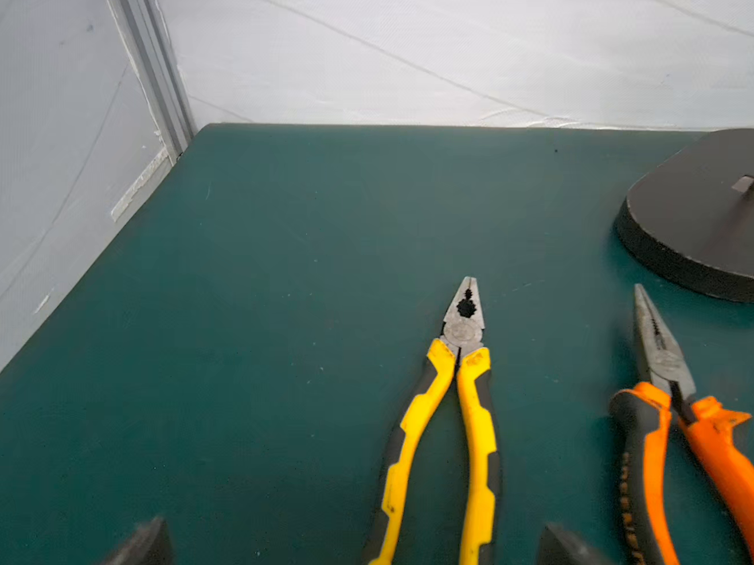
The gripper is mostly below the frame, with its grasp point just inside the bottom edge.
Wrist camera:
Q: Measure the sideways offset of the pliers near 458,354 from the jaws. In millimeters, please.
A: 56 mm right
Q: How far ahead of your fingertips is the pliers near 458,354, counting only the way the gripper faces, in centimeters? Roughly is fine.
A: roughly 12 cm
